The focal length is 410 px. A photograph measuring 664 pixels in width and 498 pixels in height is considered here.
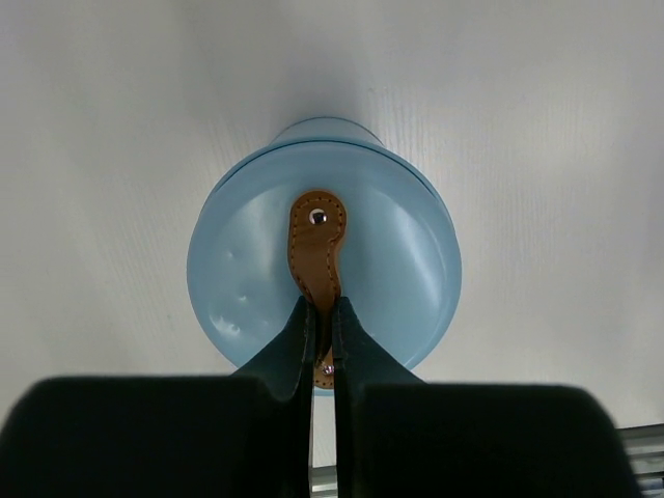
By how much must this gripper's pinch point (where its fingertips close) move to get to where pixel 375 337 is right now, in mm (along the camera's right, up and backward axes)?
(18, -13, -4)

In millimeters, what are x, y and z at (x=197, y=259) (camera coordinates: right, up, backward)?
(-50, -3, -149)

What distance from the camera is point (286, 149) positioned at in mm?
140

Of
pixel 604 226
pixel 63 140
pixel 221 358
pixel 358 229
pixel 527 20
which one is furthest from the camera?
pixel 221 358

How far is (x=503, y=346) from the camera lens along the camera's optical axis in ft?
1.175

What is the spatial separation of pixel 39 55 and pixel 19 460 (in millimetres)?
326

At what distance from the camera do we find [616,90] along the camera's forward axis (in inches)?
10.93

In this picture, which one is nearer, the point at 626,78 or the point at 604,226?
the point at 626,78

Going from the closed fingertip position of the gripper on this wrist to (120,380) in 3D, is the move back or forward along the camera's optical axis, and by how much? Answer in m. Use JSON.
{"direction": "back", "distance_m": 0.114}

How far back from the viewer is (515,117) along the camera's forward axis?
0.284 metres

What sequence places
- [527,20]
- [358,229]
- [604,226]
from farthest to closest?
[604,226], [527,20], [358,229]

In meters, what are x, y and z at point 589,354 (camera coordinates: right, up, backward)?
(0.232, -0.092, -0.363)

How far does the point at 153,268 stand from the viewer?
326 mm

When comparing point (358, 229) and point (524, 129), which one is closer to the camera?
point (358, 229)

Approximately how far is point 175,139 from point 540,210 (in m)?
0.277

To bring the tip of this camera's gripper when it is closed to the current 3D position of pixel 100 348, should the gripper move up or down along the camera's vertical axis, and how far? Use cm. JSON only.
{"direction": "down", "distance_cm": 6.5}

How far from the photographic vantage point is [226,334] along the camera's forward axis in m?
0.152

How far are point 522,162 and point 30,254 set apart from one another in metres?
0.389

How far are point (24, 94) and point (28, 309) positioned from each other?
0.577ft

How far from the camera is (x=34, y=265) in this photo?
12.75 inches

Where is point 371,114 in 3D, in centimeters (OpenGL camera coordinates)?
(2.7, 9.7, -28.2)

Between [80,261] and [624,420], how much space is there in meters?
0.521

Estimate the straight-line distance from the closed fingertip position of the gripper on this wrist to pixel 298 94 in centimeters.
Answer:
18.2

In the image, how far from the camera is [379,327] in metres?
0.152

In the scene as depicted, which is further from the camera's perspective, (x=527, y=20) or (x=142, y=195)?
(x=142, y=195)

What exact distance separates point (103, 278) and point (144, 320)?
0.048 metres

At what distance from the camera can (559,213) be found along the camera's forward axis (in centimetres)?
31.1
